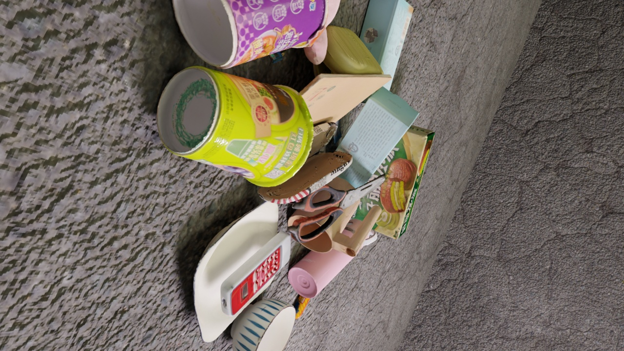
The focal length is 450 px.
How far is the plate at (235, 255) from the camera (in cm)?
59.0
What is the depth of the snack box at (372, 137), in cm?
72.5
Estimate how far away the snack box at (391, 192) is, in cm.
95.4
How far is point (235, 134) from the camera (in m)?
0.377
